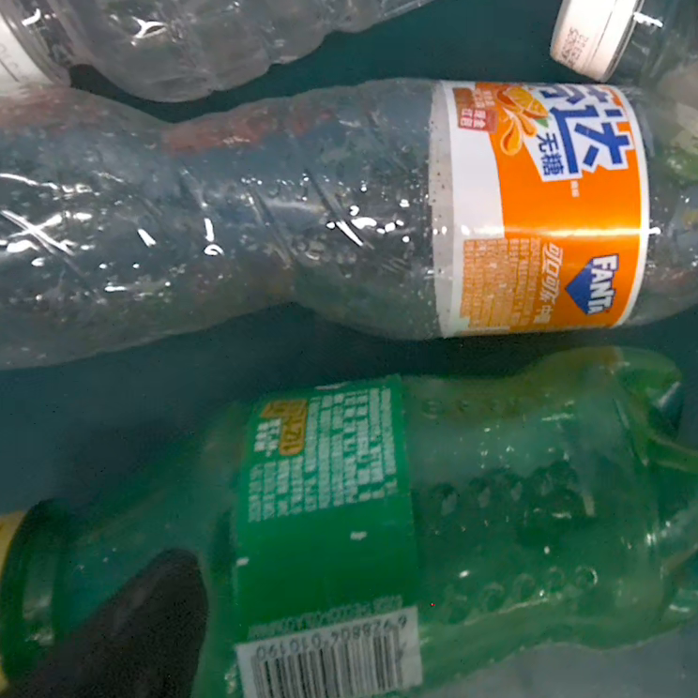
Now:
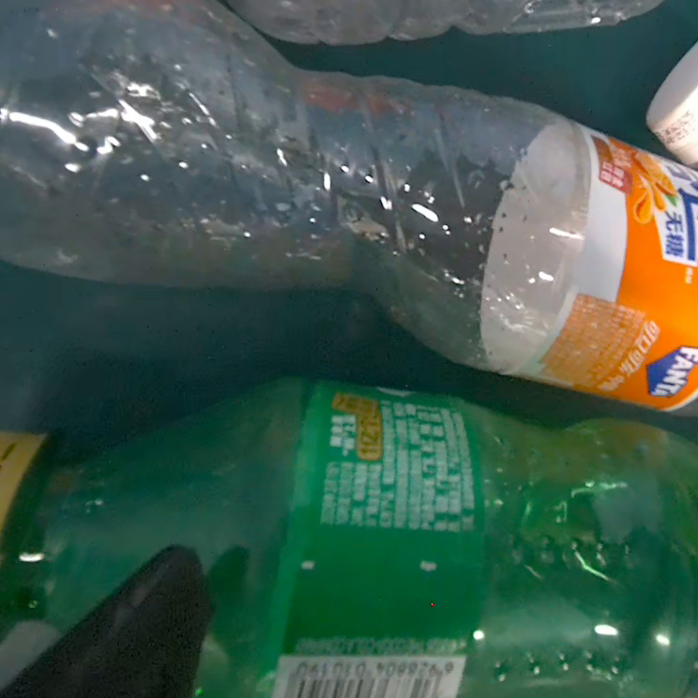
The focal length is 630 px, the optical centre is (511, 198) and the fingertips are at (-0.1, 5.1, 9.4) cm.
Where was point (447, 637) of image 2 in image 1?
[391, 594]
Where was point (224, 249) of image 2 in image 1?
[137, 302]
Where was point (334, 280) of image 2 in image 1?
[261, 300]
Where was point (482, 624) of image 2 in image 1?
[424, 575]
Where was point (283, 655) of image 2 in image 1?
[239, 644]
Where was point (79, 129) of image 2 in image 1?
out of view
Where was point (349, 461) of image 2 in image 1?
[272, 460]
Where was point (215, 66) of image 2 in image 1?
[75, 148]
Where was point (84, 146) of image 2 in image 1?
out of view
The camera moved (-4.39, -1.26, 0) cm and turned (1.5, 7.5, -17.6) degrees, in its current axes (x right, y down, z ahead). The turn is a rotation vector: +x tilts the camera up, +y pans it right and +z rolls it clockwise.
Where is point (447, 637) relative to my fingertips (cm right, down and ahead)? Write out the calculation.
Same point in image 1: (391, 594)
Lens distortion: small
With the camera's turn undone = (391, 594) rotated by (-1.5, -7.5, 17.6) degrees = (175, 565)
Shift in x = 175 - 447 = -272 px
Pixels from centre = 175 - 511 = -336 px
Depth = (focal length · move right - pixels from centre · move ahead) / shift = (630 · (-4.39) - (-336) · 0) / (-272) = (-2765.7 - 0) / (-272) = -2765.7 / (-272) = 10.2 cm
Right of the camera ≈ -1.0 cm
Down from the camera ≈ 6.6 cm
From the fingertips = (right, down, depth) - fingertips = (-1.0, 6.6, 10.2) - (-0.1, 5.1, 9.4) = (-0.9, 1.5, 0.8) cm
Would closing now pinch that exact spot? maybe
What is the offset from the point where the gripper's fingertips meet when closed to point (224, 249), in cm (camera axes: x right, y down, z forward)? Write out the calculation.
Same point in image 1: (137, 302)
Lens distortion: small
With the camera's turn undone = (137, 302) rotated by (-1.5, -7.5, 17.6) degrees = (-3, 186)
Shift in x = -3 - 224 = -227 px
Pixels from centre = -3 - 511 = -514 px
Depth = (focal length · move right - pixels from centre · move ahead) / shift = (630 · (-4.39) - (-514) · 0) / (-227) = (-2765.7 - 0) / (-227) = -2765.7 / (-227) = 12.2 cm
Right of the camera = (x - centre x) · depth / focal length = (224 - 511) · 12.2 / 630 = -5.6 cm
Down from the camera = (y - centre y) · depth / focal length = (249 - 198) · 12.2 / 630 = 1.0 cm
From the fingertips = (right, down, depth) - fingertips = (-5.6, 1.0, 12.2) - (-0.1, 5.1, 9.4) = (-5.5, -4.1, 2.8) cm
Would closing now pinch that exact spot? no
